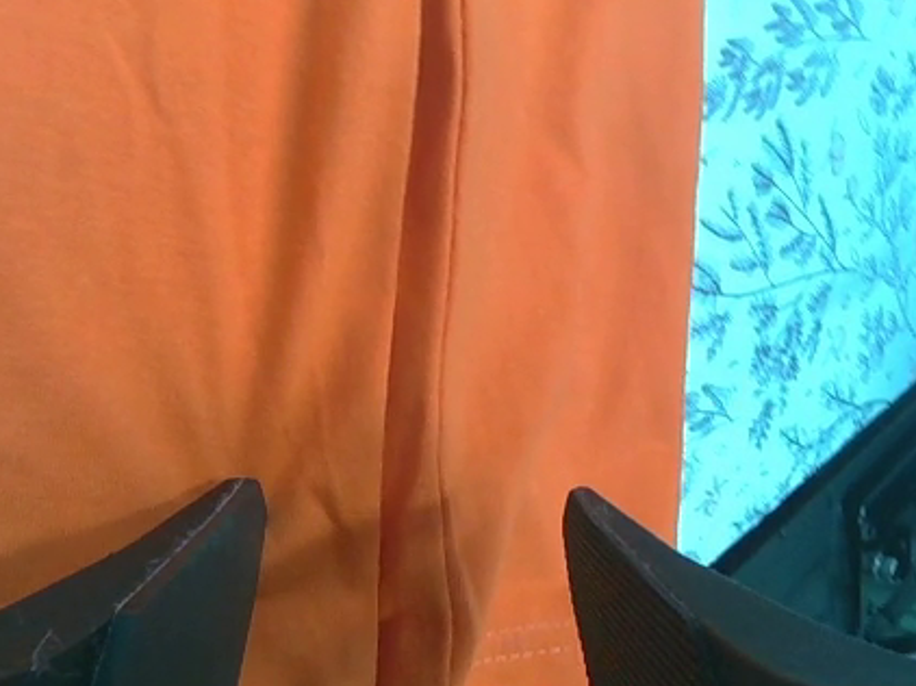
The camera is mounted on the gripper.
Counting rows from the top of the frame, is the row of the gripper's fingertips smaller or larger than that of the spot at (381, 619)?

Smaller

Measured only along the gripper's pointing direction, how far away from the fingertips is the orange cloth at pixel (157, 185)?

Roughly 3.2 centimetres

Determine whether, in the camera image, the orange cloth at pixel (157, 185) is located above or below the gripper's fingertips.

Above

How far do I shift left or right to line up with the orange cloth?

4.0 centimetres to the left

